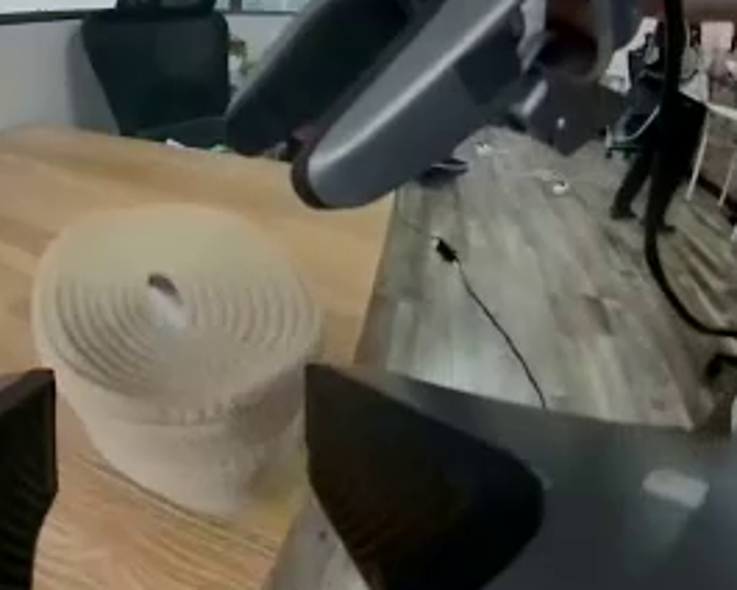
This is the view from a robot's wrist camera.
[request] Tell me the distance between the camera and the spot at [349, 6]. [centimeters] Return JSON.
[reply] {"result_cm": 15.0}
[request] The spot at [343, 73] to the spot at [412, 360], how far, in centimeters? Return JSON.
[reply] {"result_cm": 136.9}
[request] whether the spot at [412, 360] is farther from the viewer than the spot at [62, 107]
Return JSON.
[reply] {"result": true}
[request] Could you check which is nearer to the camera, the spot at [524, 226] or the spot at [346, 112]? Return JSON.
[reply] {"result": "spot at [346, 112]"}
